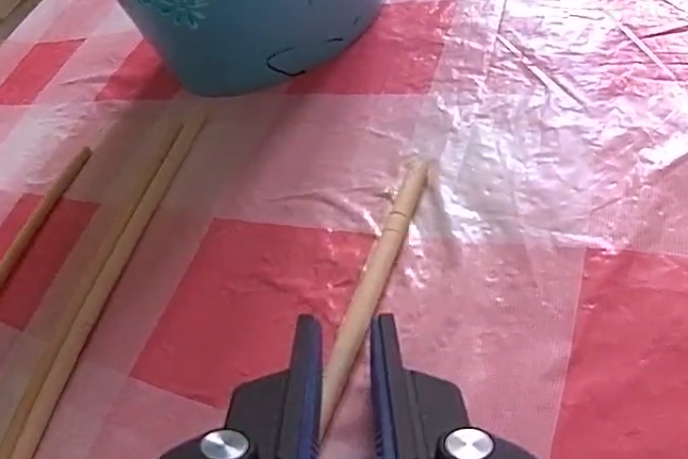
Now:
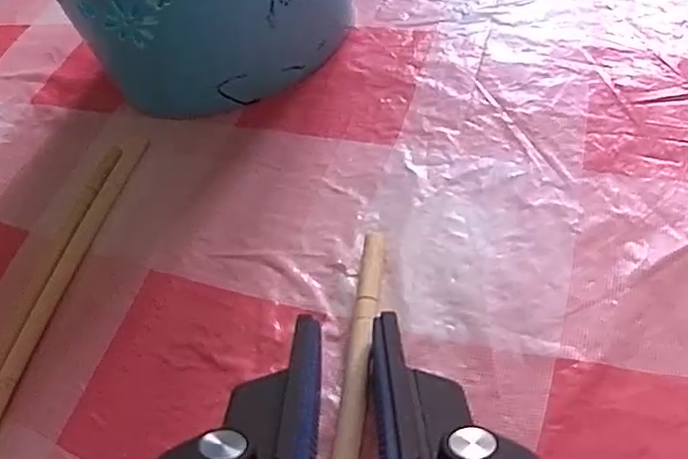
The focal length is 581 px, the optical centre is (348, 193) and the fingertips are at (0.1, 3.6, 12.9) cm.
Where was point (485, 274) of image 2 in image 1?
[516, 185]
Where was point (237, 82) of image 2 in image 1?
[284, 55]
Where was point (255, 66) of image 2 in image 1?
[299, 39]
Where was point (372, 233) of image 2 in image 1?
[413, 164]
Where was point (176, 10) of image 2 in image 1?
out of view
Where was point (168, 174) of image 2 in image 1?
[225, 141]
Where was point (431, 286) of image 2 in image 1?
[468, 200]
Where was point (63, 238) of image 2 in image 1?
[131, 204]
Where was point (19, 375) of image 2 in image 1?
[94, 321]
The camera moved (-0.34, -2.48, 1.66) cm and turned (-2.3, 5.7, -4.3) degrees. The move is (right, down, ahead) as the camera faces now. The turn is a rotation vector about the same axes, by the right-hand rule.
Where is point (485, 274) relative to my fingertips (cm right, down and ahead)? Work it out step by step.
In image 1: (516, 185)
Lens distortion: small
Without the rotation = (516, 185) rotated by (2.3, -5.7, 4.3) degrees = (456, 172)
Parallax in y = 172 - 274 = -102 px
Pixels from centre = 172 - 193 = -21 px
Depth = (focal length * move down - pixels from centre * move ahead) / parallax = (581 * (-2.48) - (-21) * 1.66) / (-102) = (-1440.88 - (-34.86)) / (-102) = -1406.02 / (-102) = 13.8 cm
Right of the camera = (x - centre x) * depth / focal length = (485 - 348) * 13.8 / 581 = 3.3 cm
Down from the camera = (y - centre y) * depth / focal length = (274 - 193) * 13.8 / 581 = 1.9 cm
Offset = (right, down, depth) - fingertips = (3.3, 1.9, 13.8) - (0.1, 3.6, 12.9) = (3.2, -1.7, 0.9) cm
Between the fingers? maybe
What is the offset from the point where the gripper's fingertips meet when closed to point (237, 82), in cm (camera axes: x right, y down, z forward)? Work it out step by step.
In image 1: (284, 55)
Lens distortion: small
Without the rotation = (284, 55) rotated by (2.3, -5.7, 4.3) degrees = (235, 21)
Parallax in y = 21 - 82 = -61 px
Pixels from centre = 21 - 193 = -172 px
Depth = (focal length * move down - pixels from centre * move ahead) / parallax = (581 * (-2.48) - (-172) * 1.66) / (-61) = (-1440.88 - (-285.52)) / (-61) = -1155.36 / (-61) = 18.9 cm
Right of the camera = (x - centre x) * depth / focal length = (237 - 348) * 18.9 / 581 = -3.6 cm
Down from the camera = (y - centre y) * depth / focal length = (82 - 193) * 18.9 / 581 = -3.6 cm
Offset = (right, down, depth) - fingertips = (-3.6, -3.6, 18.9) - (0.1, 3.6, 12.9) = (-3.7, -7.2, 6.0) cm
Between the fingers? no
